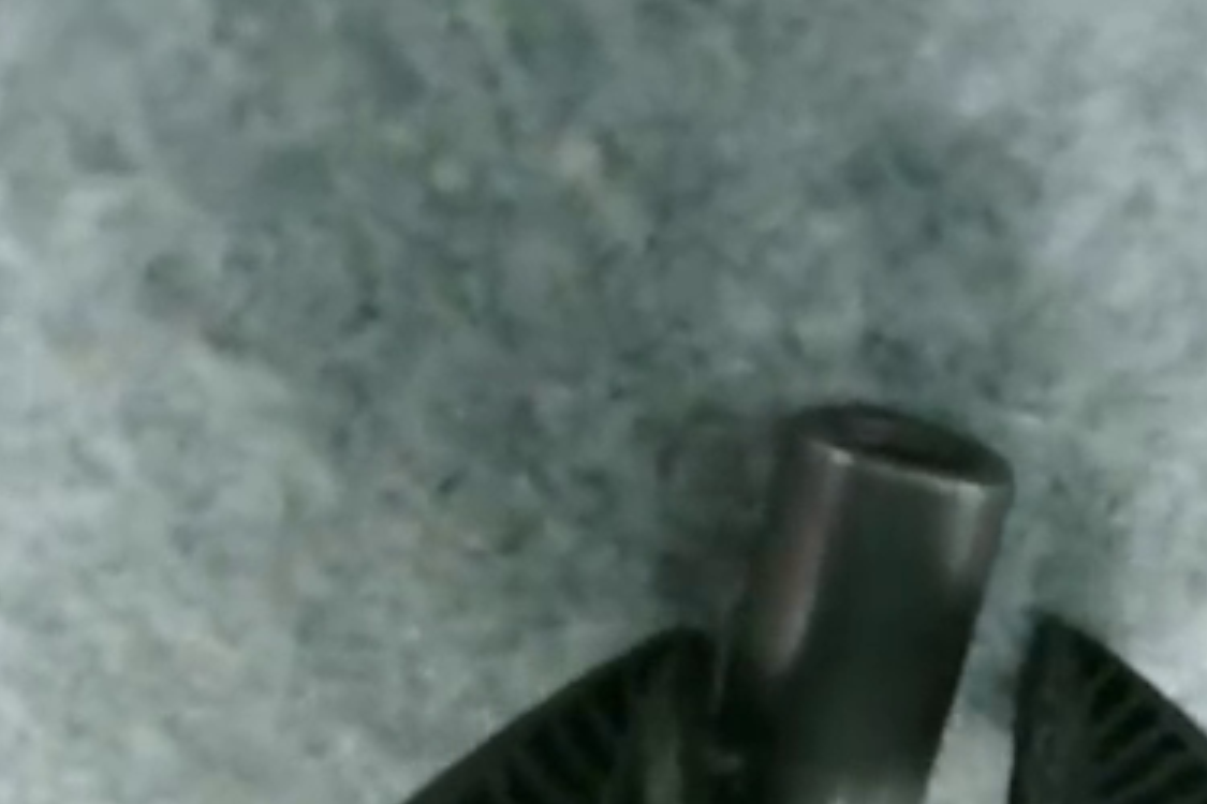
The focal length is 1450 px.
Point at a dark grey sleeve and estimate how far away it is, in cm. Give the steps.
Location: (860, 599)
Opposite edges: (731, 614), (957, 680)
Size in pixels = √((957 − 731)² + (680 − 614)²) = 235 px
Physical size ≈ 1.7 cm
Depth = focal length × physical size / size in pixels = 1450 × 1.7 / 235 = 10.5 cm
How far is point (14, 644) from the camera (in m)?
0.125
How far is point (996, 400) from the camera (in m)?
0.114
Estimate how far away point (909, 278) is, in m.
0.113
